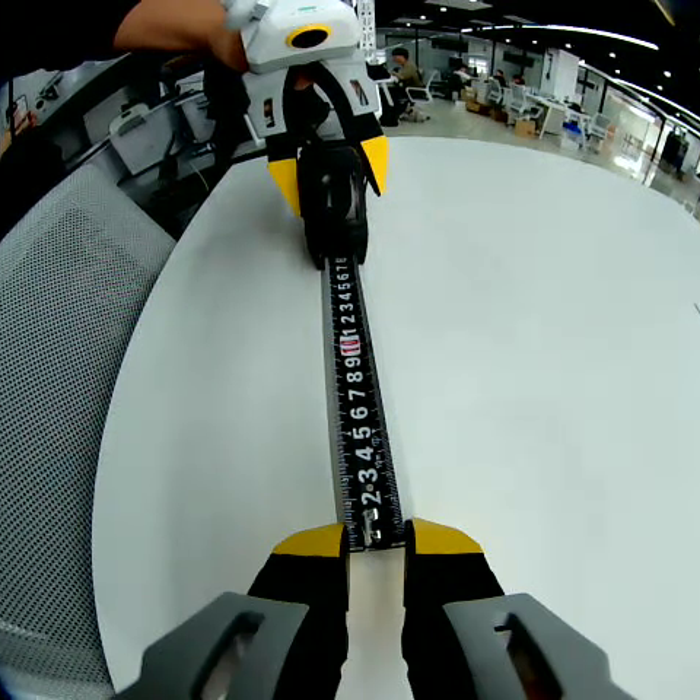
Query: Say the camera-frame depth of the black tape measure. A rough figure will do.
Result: 0.11 meters
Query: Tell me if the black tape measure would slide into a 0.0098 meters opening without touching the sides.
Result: no
